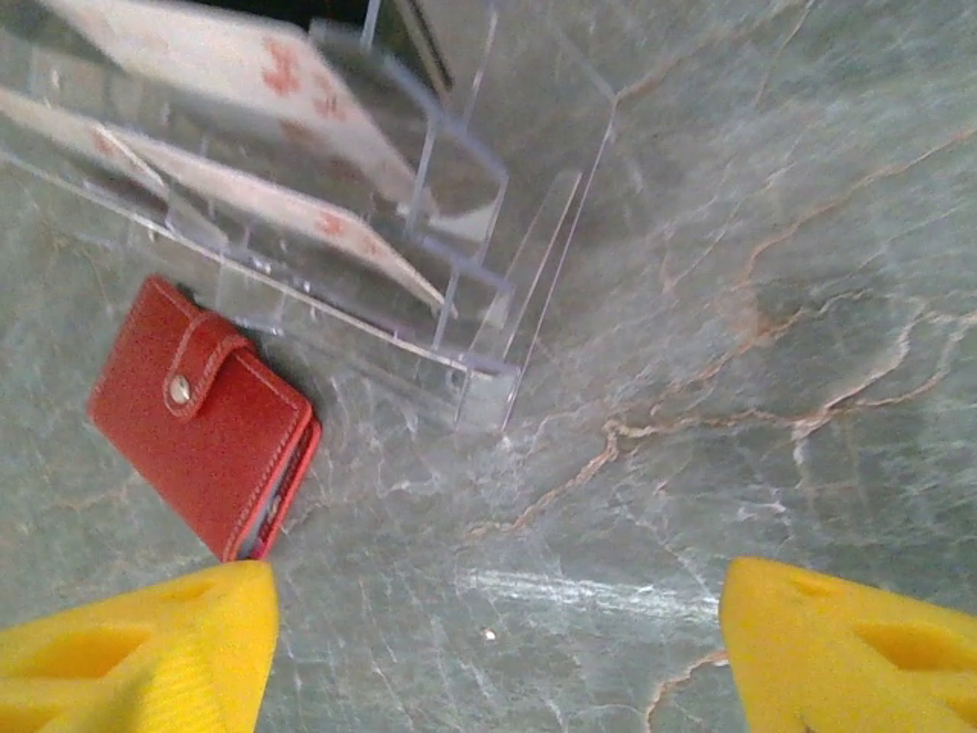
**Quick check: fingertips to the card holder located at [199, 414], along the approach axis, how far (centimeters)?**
About 12.9 cm

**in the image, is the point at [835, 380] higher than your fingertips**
Yes

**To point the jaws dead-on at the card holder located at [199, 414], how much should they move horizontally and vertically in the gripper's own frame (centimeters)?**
11.5 cm left, 4.6 cm down

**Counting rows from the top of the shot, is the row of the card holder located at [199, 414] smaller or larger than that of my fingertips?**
Smaller

